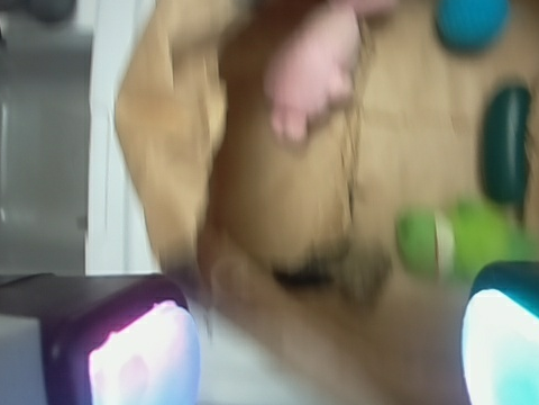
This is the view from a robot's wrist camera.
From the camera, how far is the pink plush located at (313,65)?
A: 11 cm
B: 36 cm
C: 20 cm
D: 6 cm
C

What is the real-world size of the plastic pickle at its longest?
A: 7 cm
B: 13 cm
A

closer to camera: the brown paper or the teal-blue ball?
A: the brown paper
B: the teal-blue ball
B

